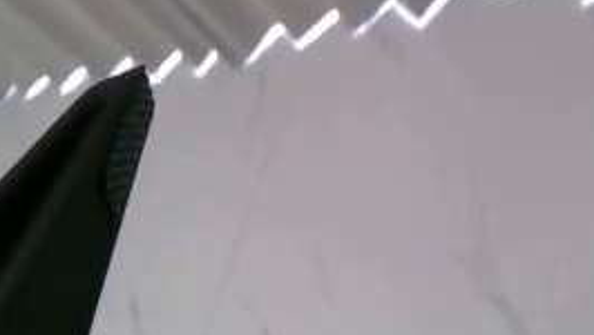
1. What depth does the camera see the spot at pixel (382, 155) at? Answer in a sentence.
That's 1.49 meters.
2. Would you say the spot at pixel (434, 199) or the spot at pixel (41, 85) is farther from the camera? Tell me briefly.
Farther: the spot at pixel (41, 85)
3. Is the spot at pixel (465, 45) or is the spot at pixel (10, 146) the farther one from the camera? Tell me briefly.
The spot at pixel (10, 146).
4. Quick one: depth of the spot at pixel (175, 36)? Tell me briefly.
Around 1.93 meters.
5. 5.7 meters — is the spot at pixel (7, 103) closer than that to the camera? (Y/N)
Y
